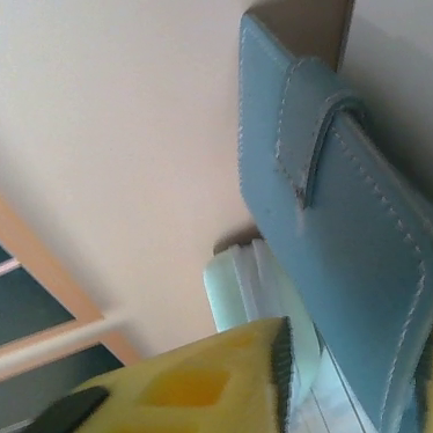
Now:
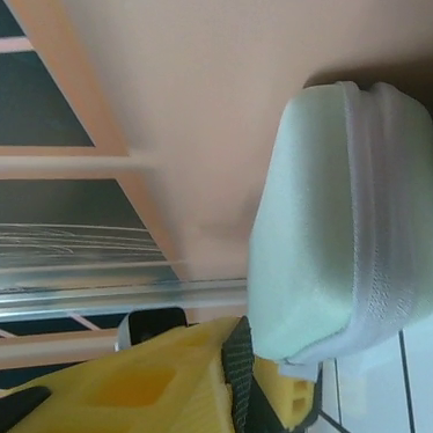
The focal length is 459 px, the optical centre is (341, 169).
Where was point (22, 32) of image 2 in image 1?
[8, 258]
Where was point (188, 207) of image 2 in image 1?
[170, 346]
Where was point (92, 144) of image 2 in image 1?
[73, 317]
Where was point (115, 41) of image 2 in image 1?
[66, 241]
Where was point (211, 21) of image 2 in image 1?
[120, 208]
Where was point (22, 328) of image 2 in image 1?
out of view
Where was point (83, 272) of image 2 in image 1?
out of view
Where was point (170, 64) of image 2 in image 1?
[107, 241]
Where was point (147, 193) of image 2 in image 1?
[132, 345]
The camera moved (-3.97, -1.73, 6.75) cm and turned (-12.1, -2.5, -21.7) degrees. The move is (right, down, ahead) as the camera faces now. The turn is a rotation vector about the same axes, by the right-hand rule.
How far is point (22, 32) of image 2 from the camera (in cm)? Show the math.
Match in image 1: (8, 258)
Lens distortion: too large to triangulate
Depth by eye ≈ 10.9 cm
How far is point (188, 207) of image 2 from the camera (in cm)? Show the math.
Match in image 1: (170, 346)
Lens distortion: small
Without the rotation = (170, 346) rotated by (12.1, 2.5, 21.7) degrees = (166, 176)
Parallax in y = 176 − 207 = -31 px
Pixels from centre = 176 − 169 = 7 px
Depth = (focal length × move down − pixels from centre × move ahead) ÷ parallax = (459 × (-1.73) − 7 × 6.75) ÷ (-31) = (-794.07 − 47.25) ÷ (-31) = -841.32 ÷ (-31) = 27.1 cm
